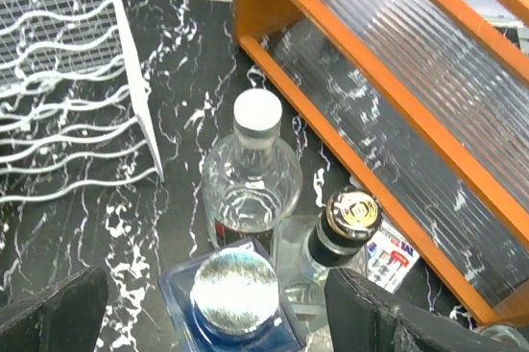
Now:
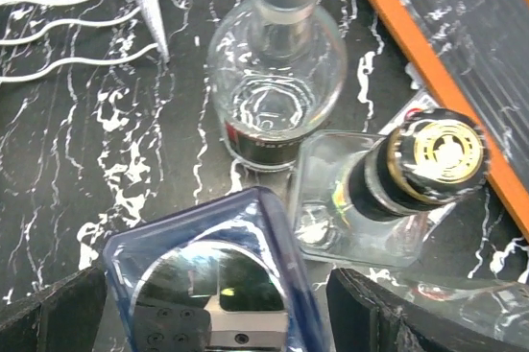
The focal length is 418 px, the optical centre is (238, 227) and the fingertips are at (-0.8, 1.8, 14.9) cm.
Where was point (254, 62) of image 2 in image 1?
[236, 176]
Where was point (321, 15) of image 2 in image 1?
[281, 144]
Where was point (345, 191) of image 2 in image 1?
[307, 254]
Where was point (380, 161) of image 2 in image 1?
[323, 220]
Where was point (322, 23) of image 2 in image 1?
[282, 149]
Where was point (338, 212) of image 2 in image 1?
[305, 276]
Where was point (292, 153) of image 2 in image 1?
[267, 246]
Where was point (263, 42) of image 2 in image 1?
[242, 162]
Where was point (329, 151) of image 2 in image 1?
[294, 230]
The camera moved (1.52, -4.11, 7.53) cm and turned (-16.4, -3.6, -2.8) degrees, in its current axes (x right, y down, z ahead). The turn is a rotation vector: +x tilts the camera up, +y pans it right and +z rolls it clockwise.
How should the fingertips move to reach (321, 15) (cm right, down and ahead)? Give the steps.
Same point in image 1: (281, 144)
Lens distortion: small
Without the rotation = (281, 144) rotated by (16.4, 3.6, 2.8) degrees = (322, 10)
Disparity in y = 10 − 15 = -5 px, too small to triangulate
Estimated depth ≈ 23.9 cm
Right of the camera = (x − centre x) × depth ÷ focal length = (321 − 238) × 23.9 ÷ 418 = 4.7 cm
Down from the camera = (y − centre y) × depth ÷ focal length = (15 − 227) × 23.9 ÷ 418 = -12.1 cm
From the fingertips = (right, down, depth) − fingertips = (4.7, -12.1, 23.9) − (-0.8, 1.8, 14.9) = (5.5, -13.9, 9.0) cm
If I closed now, would that point be between the fingertips? no
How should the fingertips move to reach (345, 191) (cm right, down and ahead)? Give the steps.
Same point in image 1: (307, 254)
Lens distortion: small
Without the rotation = (307, 254) rotated by (16.4, 3.6, 2.8) degrees = (338, 137)
Disparity in y = 137 − 191 = -54 px
Pixels from centre = 137 − 227 = -90 px
Depth = (focal length × move down − pixels from centre × move ahead) ÷ disparity = (418 × (-4.11) − (-90) × 7.53) ÷ (-54) = (-1717.98 − (-677.7)) ÷ (-54) = -1040.28 ÷ (-54) = 19.3 cm
Right of the camera = (x − centre x) × depth ÷ focal length = (345 − 238) × 19.3 ÷ 418 = 4.9 cm
Down from the camera = (y − centre y) × depth ÷ focal length = (191 − 227) × 19.3 ÷ 418 = -1.7 cm
From the fingertips = (right, down, depth) − fingertips = (4.9, -1.7, 19.3) − (-0.8, 1.8, 14.9) = (5.7, -3.5, 4.4) cm
If I closed now, would that point be between the fingertips? no
